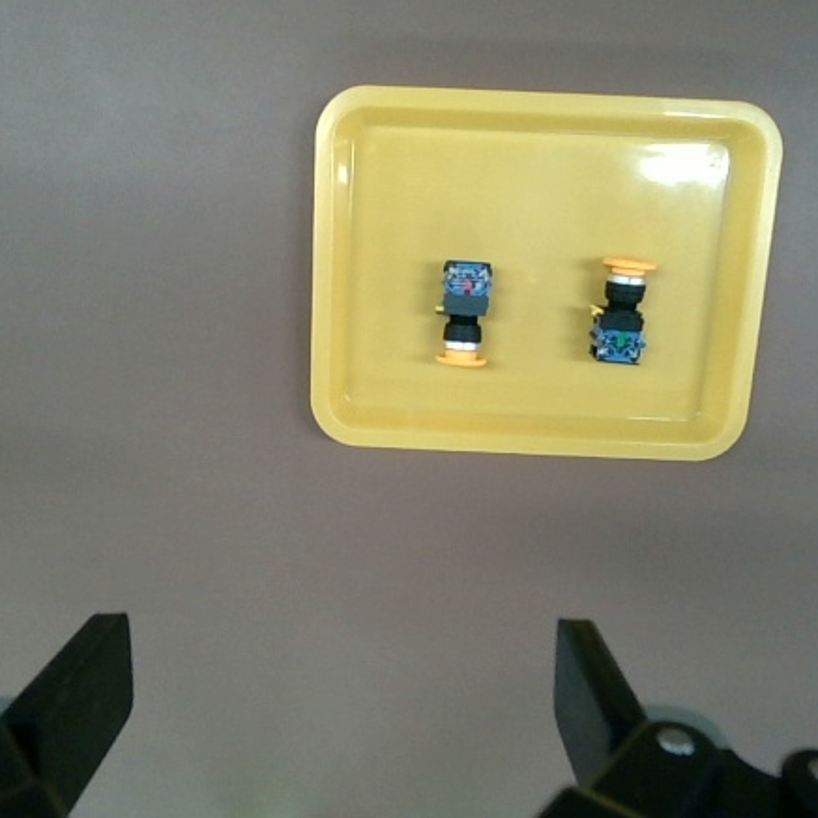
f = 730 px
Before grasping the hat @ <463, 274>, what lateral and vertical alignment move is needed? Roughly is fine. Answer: hat not visible
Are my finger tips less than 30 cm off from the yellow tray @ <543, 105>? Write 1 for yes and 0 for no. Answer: 0
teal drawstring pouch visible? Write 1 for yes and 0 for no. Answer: 0
